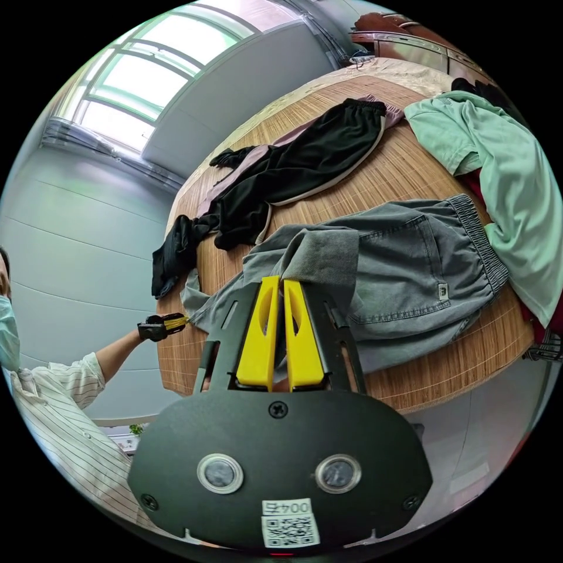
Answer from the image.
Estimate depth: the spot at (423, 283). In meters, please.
0.237

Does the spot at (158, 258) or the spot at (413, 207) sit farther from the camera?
spot at (158, 258)

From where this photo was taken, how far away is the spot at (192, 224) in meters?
0.785

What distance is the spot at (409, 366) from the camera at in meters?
0.236

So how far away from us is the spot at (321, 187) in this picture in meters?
0.414

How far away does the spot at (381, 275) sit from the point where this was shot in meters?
0.287

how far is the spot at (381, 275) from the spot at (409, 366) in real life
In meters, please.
0.191

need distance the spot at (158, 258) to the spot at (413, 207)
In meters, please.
1.298

